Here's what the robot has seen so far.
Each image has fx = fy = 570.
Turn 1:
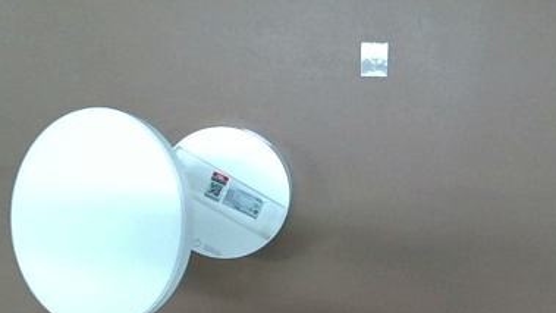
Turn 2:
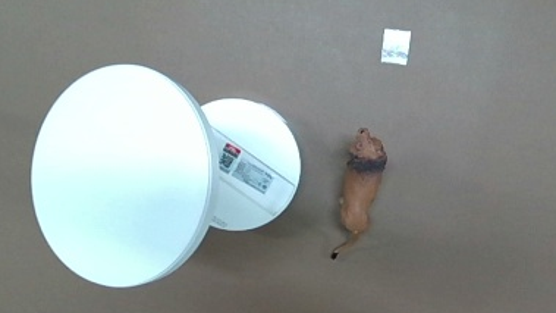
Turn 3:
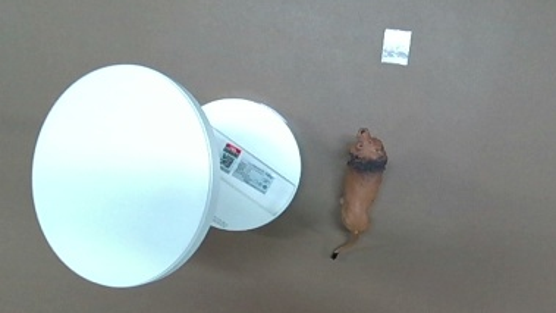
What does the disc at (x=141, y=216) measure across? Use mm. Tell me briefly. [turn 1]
94 millimeters wide.
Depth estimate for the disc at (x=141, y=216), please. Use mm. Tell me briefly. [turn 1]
Close to 283 millimeters.
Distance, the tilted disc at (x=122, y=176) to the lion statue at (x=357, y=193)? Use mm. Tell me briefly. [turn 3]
Around 239 millimeters.
